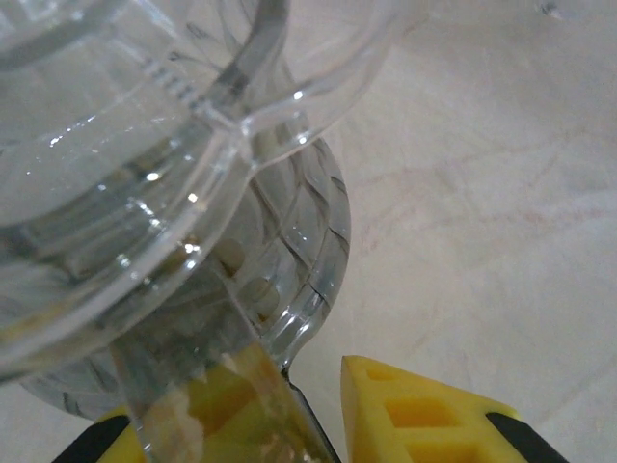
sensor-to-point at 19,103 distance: 6 inches
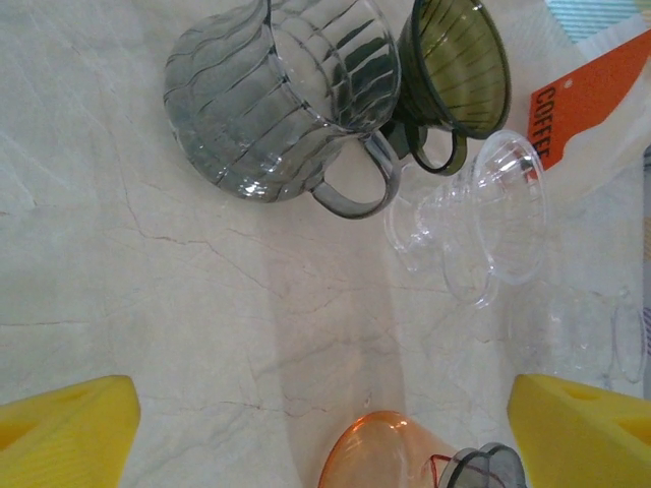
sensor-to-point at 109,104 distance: 8 inches
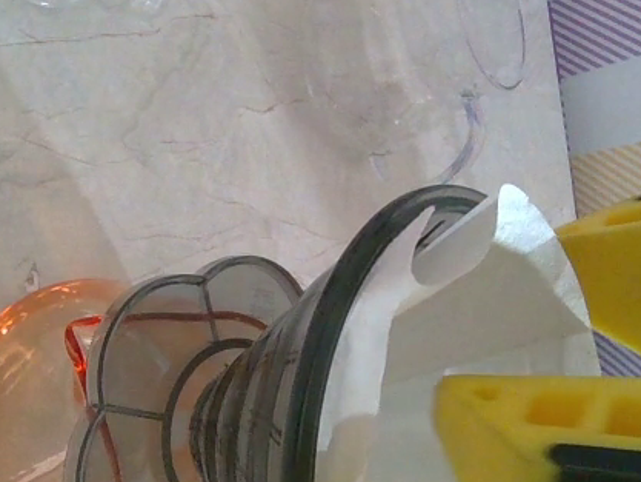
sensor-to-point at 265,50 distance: 13 inches
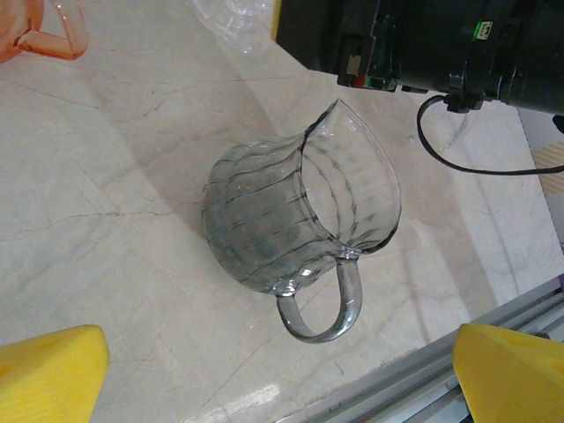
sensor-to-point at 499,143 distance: 21 inches
